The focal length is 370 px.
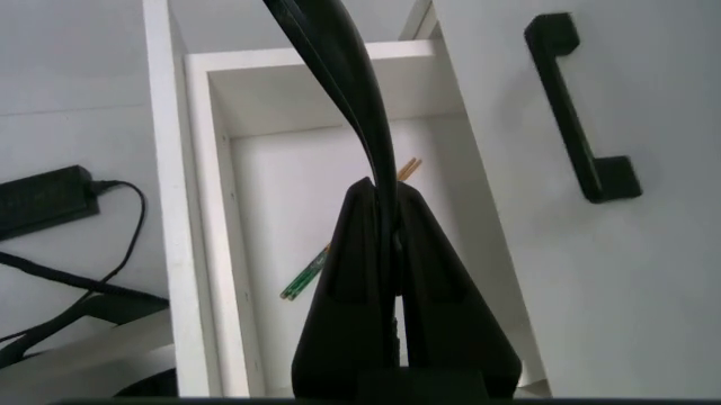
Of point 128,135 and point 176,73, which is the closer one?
point 176,73

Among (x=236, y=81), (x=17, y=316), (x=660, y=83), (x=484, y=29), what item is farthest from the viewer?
(x=17, y=316)

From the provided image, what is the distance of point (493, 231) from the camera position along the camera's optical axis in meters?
0.452

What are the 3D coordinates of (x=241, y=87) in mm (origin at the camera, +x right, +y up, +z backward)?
(-109, 111, -346)

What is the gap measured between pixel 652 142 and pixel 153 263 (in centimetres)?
79.4

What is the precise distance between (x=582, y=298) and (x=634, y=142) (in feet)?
0.320

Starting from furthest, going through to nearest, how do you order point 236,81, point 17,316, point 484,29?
1. point 17,316
2. point 236,81
3. point 484,29

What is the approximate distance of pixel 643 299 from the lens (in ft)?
0.587

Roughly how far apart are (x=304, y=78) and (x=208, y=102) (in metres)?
0.096

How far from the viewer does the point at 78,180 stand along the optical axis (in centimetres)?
71.1

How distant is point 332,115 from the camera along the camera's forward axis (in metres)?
0.432

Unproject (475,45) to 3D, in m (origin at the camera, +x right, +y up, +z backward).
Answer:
(0.092, 0.123, -0.280)

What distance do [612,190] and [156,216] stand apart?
0.789 meters

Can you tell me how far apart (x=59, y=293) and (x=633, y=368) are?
2.882 feet

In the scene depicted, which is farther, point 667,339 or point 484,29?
point 484,29

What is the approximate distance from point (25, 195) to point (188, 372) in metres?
0.725

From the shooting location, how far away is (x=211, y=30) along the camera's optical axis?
0.831 metres

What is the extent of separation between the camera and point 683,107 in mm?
149

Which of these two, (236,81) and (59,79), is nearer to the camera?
(236,81)

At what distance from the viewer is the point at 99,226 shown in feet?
2.401

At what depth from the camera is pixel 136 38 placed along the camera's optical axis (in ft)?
2.702

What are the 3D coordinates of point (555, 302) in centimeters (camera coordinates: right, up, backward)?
(13.1, -6.5, -23.8)

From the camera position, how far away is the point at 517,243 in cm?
26.7
